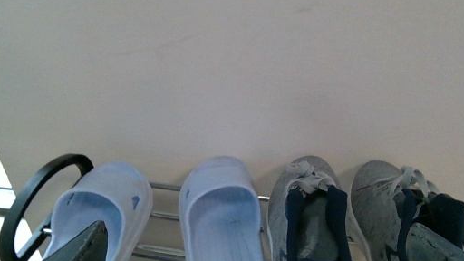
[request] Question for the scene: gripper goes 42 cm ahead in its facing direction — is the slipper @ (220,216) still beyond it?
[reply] no
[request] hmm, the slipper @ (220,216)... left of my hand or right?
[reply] Looks like left.
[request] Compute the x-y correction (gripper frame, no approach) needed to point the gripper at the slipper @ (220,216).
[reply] It's 1.8 cm to the left and 23.1 cm down.
